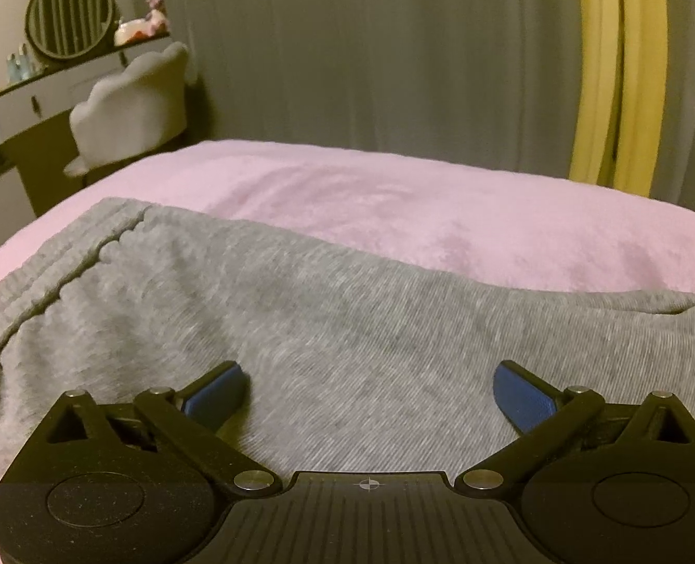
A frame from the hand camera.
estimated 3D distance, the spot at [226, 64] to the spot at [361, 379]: 142 cm.
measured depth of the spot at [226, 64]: 120 cm.
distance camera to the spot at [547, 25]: 68 cm.
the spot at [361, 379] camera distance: 14 cm.
